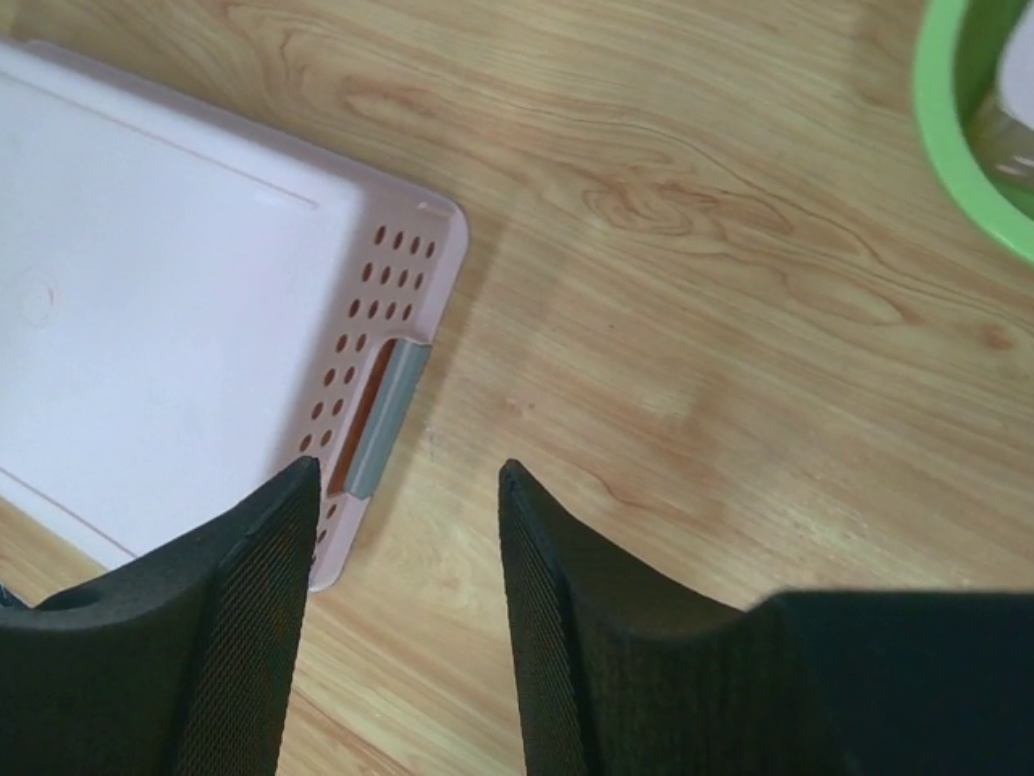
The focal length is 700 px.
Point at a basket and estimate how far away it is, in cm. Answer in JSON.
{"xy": [142, 286], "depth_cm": 27.6}
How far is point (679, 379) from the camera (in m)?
0.289
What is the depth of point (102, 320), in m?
0.285
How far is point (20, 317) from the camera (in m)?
0.302
